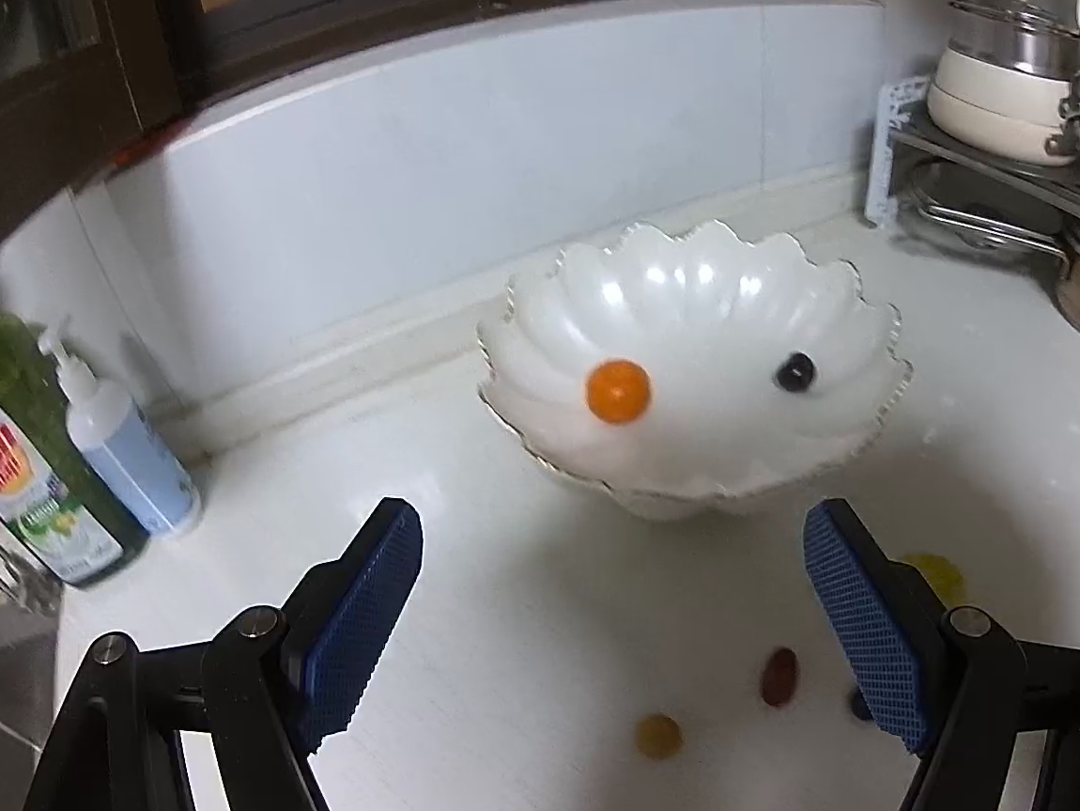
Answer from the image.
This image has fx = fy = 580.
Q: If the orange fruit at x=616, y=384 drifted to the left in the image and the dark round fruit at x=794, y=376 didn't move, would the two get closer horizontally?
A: no
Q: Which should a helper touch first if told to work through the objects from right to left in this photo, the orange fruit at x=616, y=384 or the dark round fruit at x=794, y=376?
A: the dark round fruit
